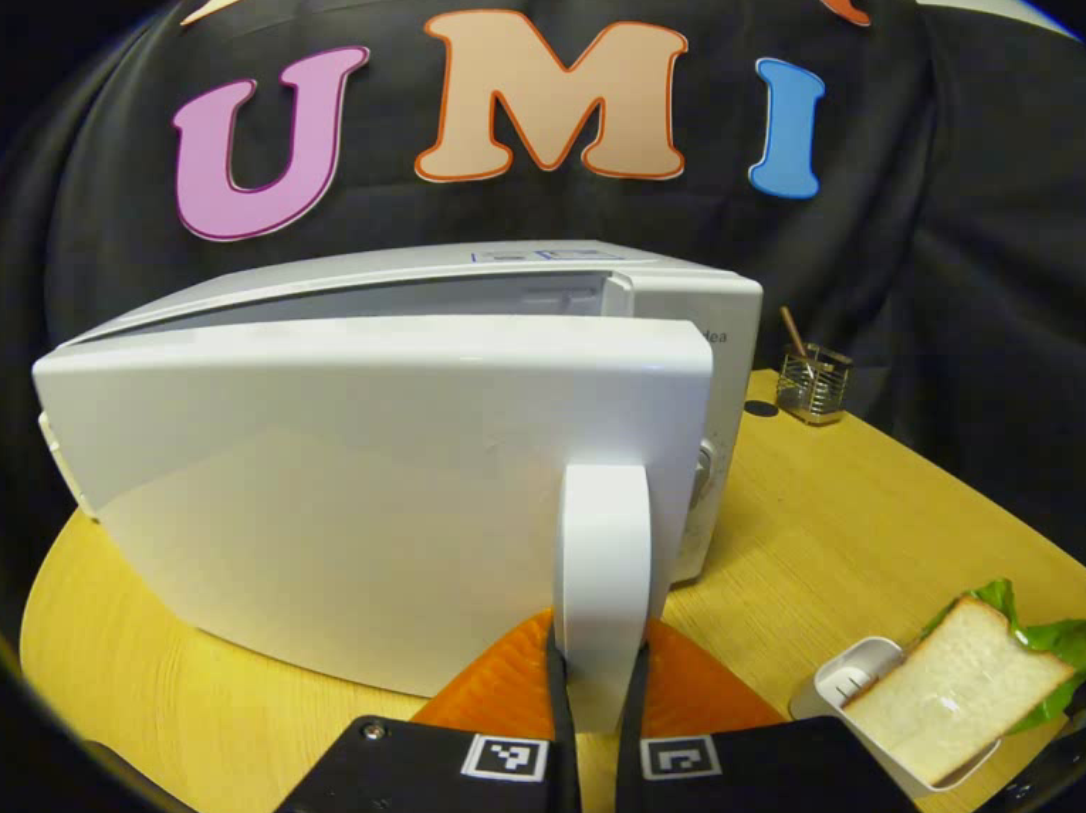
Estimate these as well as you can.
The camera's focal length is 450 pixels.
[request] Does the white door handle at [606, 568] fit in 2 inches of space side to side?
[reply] yes
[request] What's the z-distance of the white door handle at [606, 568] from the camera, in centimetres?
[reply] 10.3 centimetres
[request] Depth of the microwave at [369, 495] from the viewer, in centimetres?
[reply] 12.8 centimetres
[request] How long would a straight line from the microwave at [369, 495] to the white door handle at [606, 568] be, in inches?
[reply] 3.1 inches
